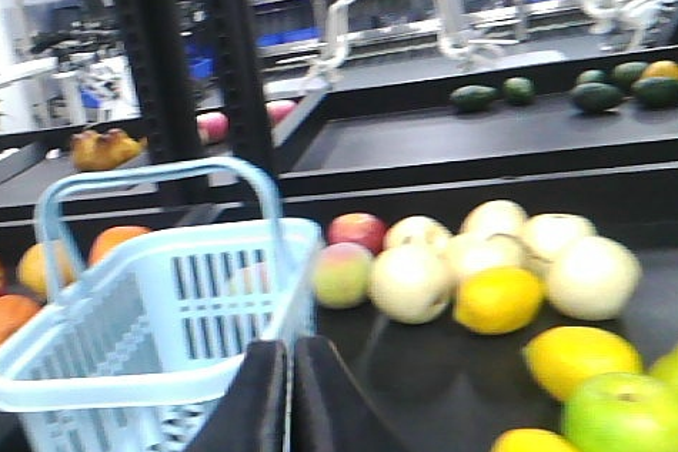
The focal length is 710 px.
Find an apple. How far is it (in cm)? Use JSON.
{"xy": [631, 425], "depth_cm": 44.5}
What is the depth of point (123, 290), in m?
0.649
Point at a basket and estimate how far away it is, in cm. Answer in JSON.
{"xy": [110, 358], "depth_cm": 61.0}
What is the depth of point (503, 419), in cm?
57.0
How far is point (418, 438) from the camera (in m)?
0.566
